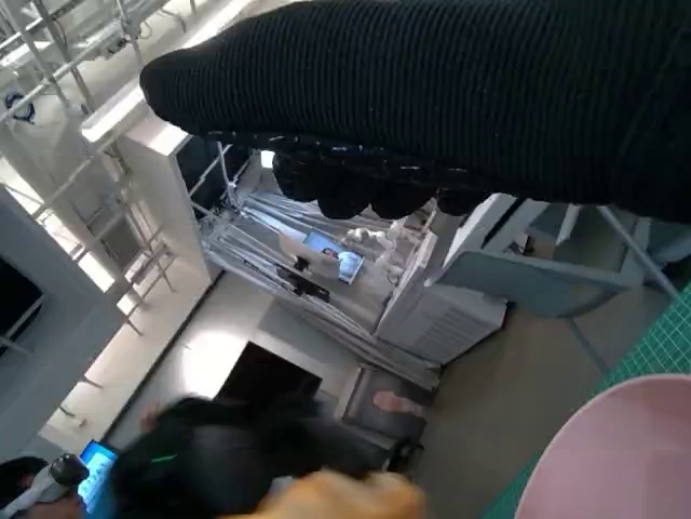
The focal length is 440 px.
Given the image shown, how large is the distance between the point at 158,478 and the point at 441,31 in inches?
7.64

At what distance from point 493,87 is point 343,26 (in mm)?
26

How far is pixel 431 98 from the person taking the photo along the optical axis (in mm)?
68

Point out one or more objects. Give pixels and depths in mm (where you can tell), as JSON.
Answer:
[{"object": "bowl", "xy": [621, 454]}, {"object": "glove", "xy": [432, 97], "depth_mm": 68}]

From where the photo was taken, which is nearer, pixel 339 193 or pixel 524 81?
pixel 524 81

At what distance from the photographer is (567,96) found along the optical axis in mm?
60

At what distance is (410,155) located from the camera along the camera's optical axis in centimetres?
7.3

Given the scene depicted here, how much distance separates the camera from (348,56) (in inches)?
2.74

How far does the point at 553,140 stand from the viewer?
6.3 centimetres

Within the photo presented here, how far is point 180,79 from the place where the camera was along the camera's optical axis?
0.08 m

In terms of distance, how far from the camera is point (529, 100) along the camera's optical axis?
2.47 inches

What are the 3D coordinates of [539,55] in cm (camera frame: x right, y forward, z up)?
(2.7, 6.1, 2.8)

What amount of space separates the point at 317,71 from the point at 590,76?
0.04 metres

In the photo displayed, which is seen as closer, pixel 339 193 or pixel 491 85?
pixel 491 85

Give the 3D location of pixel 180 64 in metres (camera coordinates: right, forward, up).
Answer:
(-0.031, 0.082, 0.037)

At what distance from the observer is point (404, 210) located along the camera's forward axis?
0.14m

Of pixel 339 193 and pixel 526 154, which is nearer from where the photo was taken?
pixel 526 154
